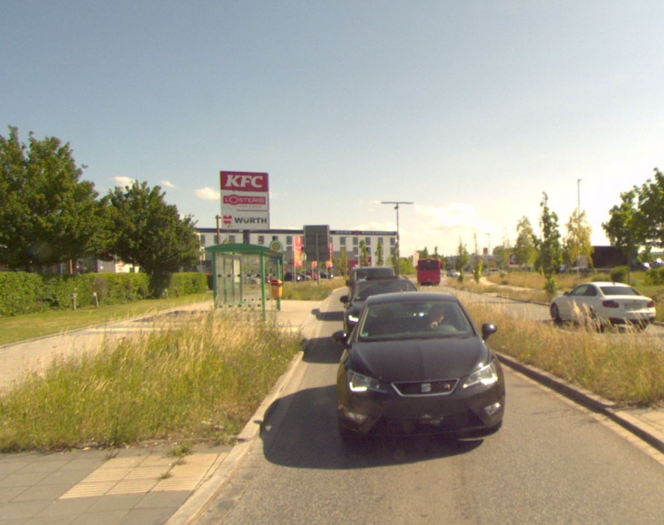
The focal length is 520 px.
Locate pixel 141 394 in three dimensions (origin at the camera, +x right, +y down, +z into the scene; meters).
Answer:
(-2.15, 1.61, 7.00)

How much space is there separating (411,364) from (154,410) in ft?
10.9

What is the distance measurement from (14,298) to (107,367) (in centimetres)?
1248

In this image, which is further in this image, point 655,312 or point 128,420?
point 655,312

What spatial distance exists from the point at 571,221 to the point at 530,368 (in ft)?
120

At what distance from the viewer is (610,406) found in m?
5.45

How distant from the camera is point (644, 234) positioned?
85.3 ft

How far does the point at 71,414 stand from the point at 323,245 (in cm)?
4692

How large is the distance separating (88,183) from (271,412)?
64.4 feet

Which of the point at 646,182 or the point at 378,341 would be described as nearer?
the point at 378,341

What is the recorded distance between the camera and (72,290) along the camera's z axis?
2324cm

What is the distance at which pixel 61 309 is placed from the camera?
890 inches

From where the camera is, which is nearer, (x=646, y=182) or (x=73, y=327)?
(x=73, y=327)

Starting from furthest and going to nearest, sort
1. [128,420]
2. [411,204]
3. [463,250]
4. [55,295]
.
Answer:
1. [463,250]
2. [411,204]
3. [55,295]
4. [128,420]

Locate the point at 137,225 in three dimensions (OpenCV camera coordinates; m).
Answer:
(-9.76, -1.85, 32.09)

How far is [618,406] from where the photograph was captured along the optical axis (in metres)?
5.36

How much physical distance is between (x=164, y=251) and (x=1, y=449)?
2669 centimetres

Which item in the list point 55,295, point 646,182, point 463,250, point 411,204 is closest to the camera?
point 55,295

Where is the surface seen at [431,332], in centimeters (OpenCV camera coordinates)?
(132, 88, 648)

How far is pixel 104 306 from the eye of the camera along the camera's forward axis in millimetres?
26153

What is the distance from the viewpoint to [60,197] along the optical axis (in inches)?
843

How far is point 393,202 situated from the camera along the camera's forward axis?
41.9 meters

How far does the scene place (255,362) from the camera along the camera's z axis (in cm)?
790
